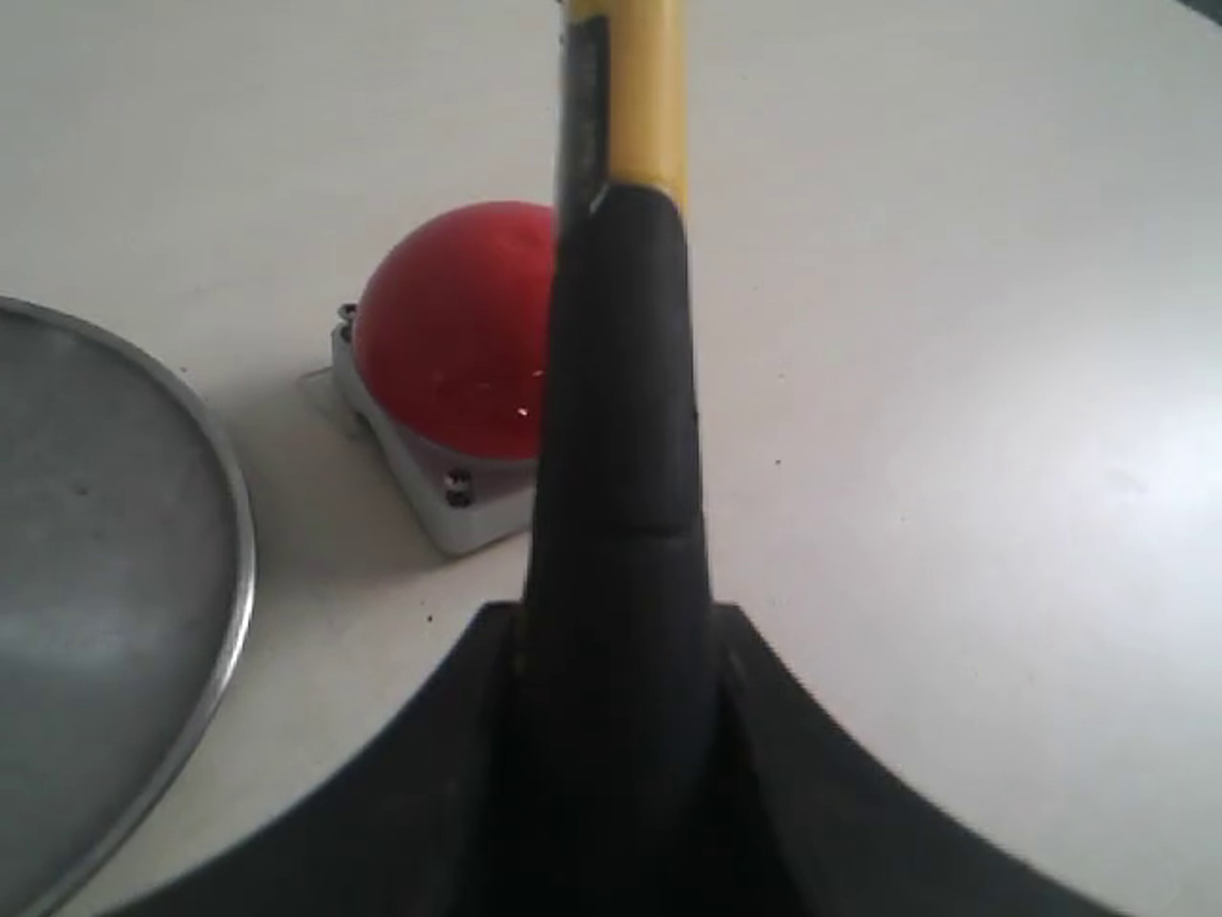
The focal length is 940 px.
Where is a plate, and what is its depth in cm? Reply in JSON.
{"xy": [115, 554], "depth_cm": 25.1}
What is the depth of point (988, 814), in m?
0.258
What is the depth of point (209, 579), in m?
0.243
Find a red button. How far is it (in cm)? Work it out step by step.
Position in the image: (453, 331)
Opposite edges: (425, 528), (450, 211)
Size in the image = √((450 - 425)² + (528 - 211)²) = 318 px
Actual size ≈ 9.1 cm
Distance = focal length · actual size / size in the image = 940 · 9.1 / 318 = 26.9 cm
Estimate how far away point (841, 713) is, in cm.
26.8
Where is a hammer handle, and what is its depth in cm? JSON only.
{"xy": [621, 365], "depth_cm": 9.4}
